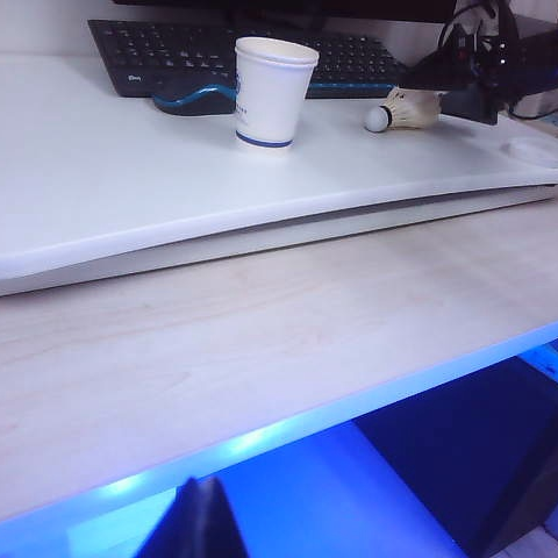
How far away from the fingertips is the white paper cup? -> ~41.5 cm
